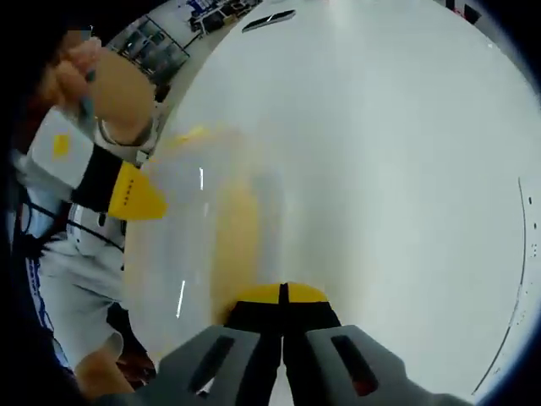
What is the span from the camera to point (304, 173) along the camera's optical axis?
18.2 cm

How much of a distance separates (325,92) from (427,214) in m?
0.19

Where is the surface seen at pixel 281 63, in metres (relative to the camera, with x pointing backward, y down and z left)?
(-0.247, -0.260, -0.002)

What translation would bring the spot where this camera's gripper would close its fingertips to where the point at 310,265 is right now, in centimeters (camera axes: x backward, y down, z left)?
(-3.2, 0.0, -1.7)

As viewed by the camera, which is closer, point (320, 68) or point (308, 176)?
point (308, 176)

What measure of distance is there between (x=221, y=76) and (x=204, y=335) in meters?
0.44

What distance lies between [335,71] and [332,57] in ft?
0.15

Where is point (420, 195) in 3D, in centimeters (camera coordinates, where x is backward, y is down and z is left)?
(-13.2, -1.0, -13.4)

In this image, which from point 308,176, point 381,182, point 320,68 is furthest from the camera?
point 320,68

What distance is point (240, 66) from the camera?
294mm

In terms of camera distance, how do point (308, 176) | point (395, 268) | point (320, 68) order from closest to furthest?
point (395, 268) → point (308, 176) → point (320, 68)

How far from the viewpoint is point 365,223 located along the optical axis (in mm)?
149

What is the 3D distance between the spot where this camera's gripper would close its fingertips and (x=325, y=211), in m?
0.07

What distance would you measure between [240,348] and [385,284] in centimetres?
13.7

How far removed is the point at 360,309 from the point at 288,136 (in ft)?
0.66

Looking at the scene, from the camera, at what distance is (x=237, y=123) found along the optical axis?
0.24 meters

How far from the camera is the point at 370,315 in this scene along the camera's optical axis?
12.6cm

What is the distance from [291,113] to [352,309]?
23.1cm

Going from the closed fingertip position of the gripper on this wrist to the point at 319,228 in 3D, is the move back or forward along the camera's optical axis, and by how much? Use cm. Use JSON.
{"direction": "forward", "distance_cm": 3.7}

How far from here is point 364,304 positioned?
5.16 inches

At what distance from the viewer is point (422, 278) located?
0.376ft

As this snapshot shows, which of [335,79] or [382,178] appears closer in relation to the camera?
[382,178]

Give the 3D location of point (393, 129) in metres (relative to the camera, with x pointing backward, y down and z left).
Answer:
(-0.154, -0.084, -0.124)

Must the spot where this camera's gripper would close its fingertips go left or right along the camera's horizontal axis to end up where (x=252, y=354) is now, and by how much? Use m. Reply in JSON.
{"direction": "left", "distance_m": 0.021}

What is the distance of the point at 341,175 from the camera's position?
167mm

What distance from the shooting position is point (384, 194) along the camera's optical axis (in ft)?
0.48

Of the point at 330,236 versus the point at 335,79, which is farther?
the point at 335,79
